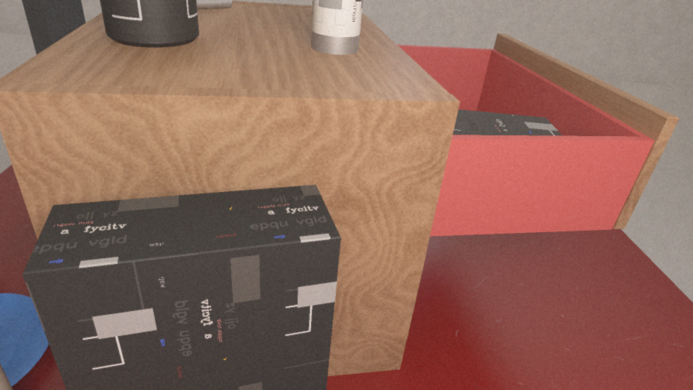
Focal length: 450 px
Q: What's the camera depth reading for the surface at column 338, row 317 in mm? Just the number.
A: 401
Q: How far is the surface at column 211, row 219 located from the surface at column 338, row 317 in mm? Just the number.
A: 178
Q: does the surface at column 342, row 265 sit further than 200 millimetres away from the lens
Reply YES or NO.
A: YES
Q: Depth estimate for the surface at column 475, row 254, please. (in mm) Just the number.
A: 630
